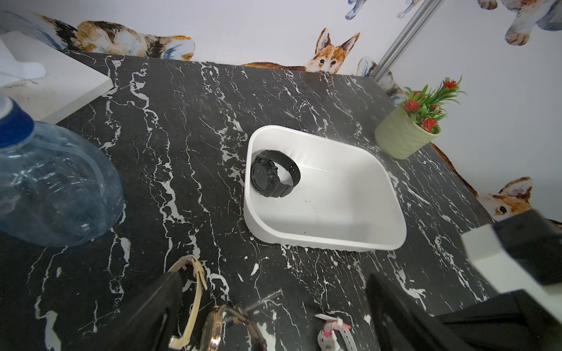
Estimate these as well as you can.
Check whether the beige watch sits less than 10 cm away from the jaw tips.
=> no
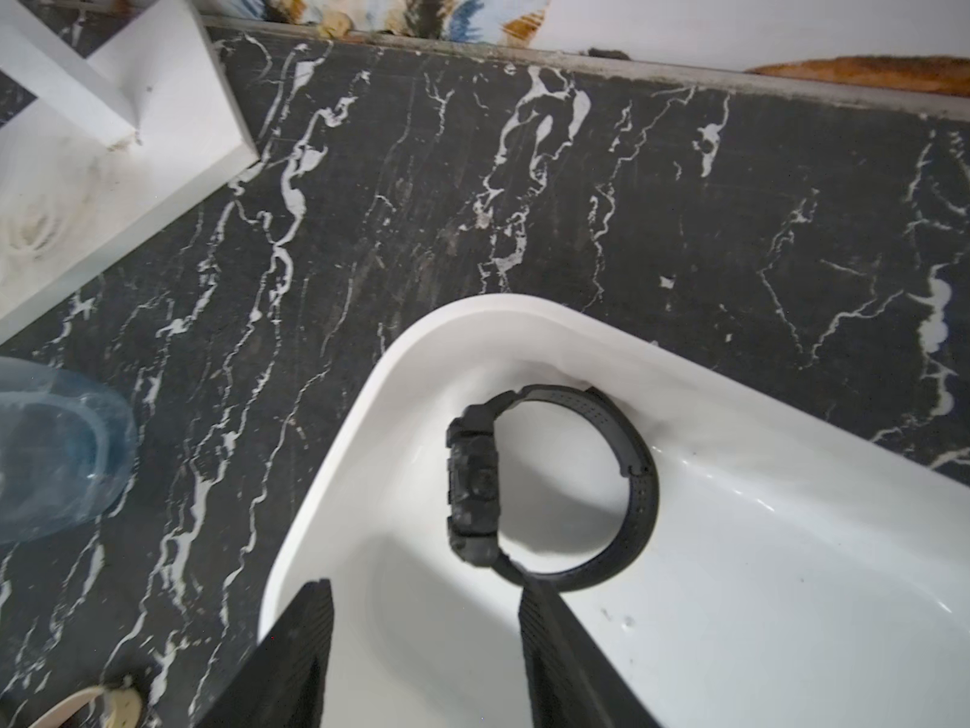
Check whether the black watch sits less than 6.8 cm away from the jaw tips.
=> yes
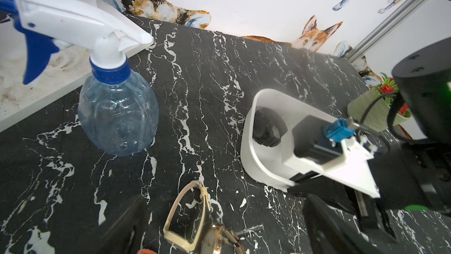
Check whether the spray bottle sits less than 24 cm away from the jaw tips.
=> yes
